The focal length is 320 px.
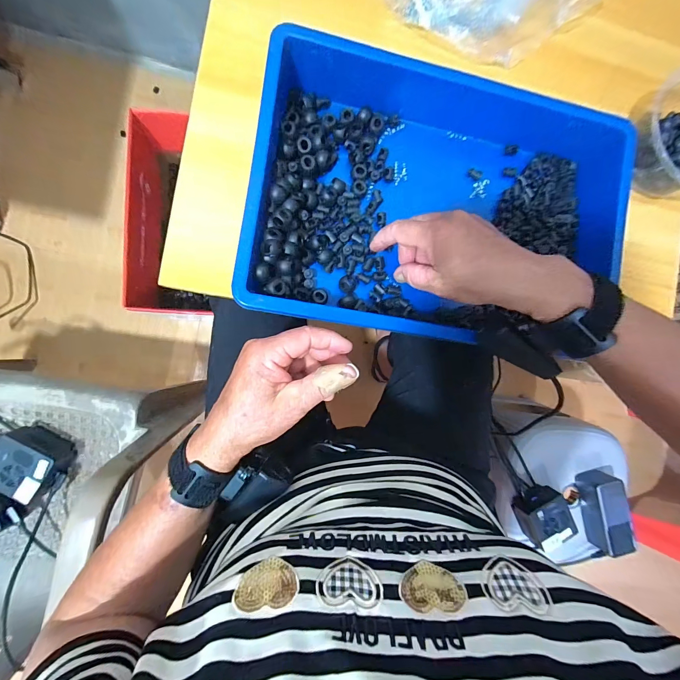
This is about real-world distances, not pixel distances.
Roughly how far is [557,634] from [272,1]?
0.571 meters

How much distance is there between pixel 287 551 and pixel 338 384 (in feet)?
0.368

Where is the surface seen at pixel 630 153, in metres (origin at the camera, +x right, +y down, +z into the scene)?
(0.296, -0.190, 0.324)

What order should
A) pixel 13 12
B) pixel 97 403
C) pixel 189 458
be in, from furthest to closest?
pixel 13 12, pixel 97 403, pixel 189 458

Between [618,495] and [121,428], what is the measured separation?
0.836 metres

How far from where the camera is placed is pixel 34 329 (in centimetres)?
73.7

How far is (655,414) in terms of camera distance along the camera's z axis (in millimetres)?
231

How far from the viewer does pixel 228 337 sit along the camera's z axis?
376 millimetres

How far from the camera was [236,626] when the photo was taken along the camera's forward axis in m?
0.160

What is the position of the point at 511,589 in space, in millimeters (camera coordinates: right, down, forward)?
(95, 138, 175)

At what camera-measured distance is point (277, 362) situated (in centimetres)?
24.0

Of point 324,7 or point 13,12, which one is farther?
point 13,12

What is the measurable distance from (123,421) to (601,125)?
2.296 ft

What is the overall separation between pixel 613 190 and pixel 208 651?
0.499 m

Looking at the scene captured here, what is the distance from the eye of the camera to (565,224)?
349 millimetres

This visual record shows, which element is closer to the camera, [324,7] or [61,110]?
[324,7]

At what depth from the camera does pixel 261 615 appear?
0.164m

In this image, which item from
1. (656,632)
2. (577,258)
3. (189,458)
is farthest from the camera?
(577,258)

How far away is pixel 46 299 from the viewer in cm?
74.3

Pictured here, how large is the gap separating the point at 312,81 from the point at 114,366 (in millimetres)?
781

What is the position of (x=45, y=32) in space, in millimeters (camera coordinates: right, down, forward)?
(-691, -720, 743)

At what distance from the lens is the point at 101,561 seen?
0.246 metres

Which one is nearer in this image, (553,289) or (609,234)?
(553,289)
